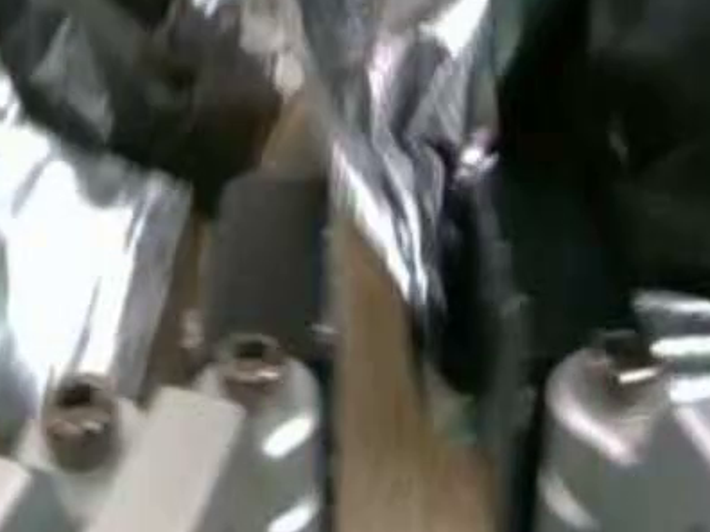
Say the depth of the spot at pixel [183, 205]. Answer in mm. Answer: 270 mm.
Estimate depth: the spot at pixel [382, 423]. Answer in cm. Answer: 33.2 cm.
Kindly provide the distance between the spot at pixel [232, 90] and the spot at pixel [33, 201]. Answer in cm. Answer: 8.5 cm.
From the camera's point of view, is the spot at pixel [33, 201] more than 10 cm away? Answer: Yep.
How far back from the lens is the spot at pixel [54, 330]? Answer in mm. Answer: 256 mm.
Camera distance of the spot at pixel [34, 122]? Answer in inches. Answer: 10.1 in.
